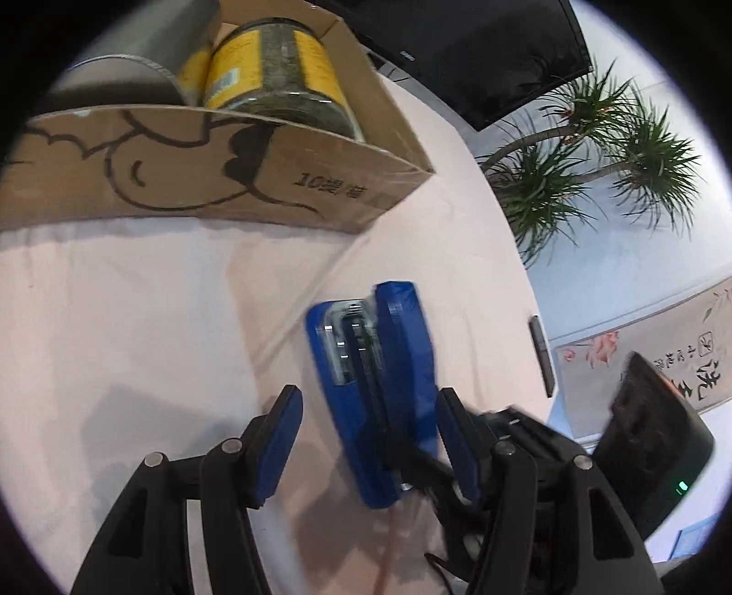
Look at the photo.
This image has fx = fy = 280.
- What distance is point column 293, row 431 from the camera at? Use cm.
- 9.8 cm
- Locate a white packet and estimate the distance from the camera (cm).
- not in view
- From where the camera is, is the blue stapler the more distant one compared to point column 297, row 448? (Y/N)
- Y
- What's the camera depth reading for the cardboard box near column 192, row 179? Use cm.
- 9.6 cm
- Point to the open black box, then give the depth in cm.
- open black box not found
